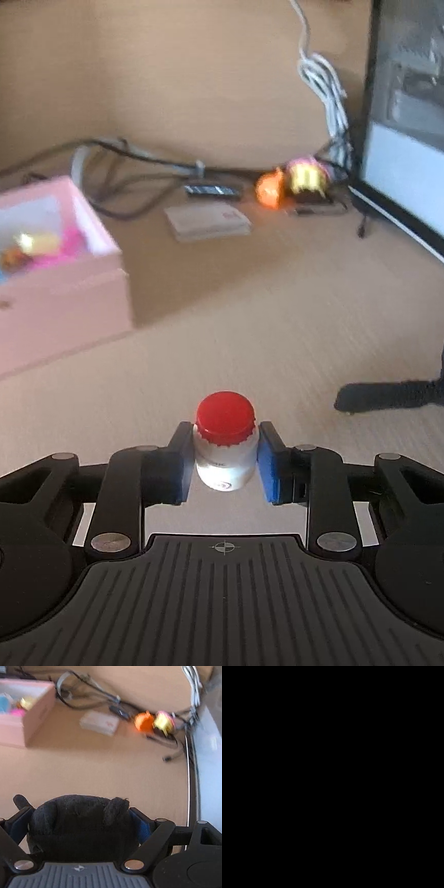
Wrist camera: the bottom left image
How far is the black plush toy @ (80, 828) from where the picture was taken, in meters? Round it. Approximately 0.11 meters
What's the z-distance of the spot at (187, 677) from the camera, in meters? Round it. Approximately 0.40 meters
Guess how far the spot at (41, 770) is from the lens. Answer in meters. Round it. Approximately 0.29 meters
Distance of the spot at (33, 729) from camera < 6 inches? No
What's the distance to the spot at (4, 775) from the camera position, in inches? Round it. Approximately 11 inches
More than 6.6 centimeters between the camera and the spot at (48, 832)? Yes
